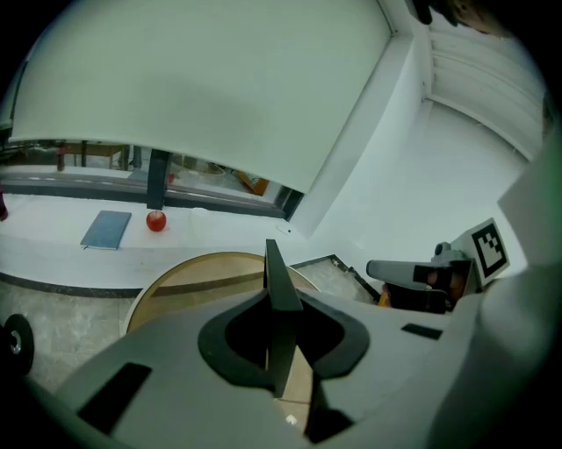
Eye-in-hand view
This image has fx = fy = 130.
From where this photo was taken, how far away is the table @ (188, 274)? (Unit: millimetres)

330 millimetres

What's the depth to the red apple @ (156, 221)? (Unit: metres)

0.388 metres

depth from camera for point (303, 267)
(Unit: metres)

1.329 metres

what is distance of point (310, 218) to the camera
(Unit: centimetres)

95.6 centimetres

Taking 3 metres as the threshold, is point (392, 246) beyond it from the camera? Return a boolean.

false

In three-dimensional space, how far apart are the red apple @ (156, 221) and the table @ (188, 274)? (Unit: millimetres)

253 millimetres

